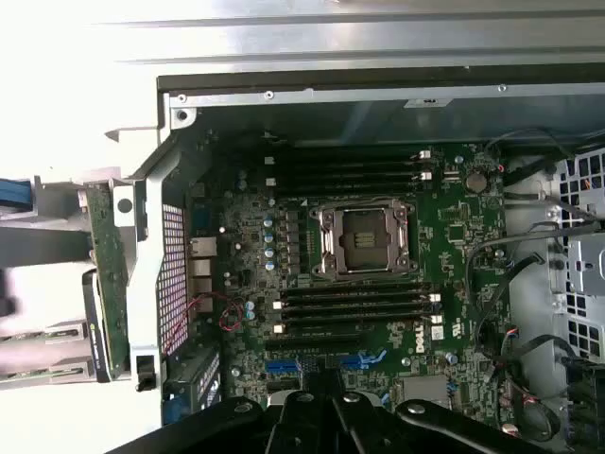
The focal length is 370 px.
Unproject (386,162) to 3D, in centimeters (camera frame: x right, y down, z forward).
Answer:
(8.2, -6.8, 36.3)

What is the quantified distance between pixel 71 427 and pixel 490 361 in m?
0.422

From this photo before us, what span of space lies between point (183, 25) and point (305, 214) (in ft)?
0.778

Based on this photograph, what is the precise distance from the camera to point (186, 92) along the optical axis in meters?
0.213

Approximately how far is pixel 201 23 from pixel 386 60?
196mm

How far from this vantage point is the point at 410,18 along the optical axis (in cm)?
38.3

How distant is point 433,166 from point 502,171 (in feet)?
0.214

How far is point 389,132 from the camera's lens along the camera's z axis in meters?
0.325

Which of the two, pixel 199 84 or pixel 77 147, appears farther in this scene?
pixel 77 147

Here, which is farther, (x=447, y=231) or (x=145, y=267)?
(x=447, y=231)

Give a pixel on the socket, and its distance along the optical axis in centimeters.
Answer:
[362,242], 36.1 centimeters

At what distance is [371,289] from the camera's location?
361mm

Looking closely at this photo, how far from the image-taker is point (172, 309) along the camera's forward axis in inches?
11.15

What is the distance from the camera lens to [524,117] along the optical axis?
0.971 ft

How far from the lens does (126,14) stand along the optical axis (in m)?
0.384

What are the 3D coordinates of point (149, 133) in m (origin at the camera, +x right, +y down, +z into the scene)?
(-0.087, -0.056, 0.213)

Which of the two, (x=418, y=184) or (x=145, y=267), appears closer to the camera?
(x=145, y=267)

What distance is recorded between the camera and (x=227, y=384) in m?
0.358
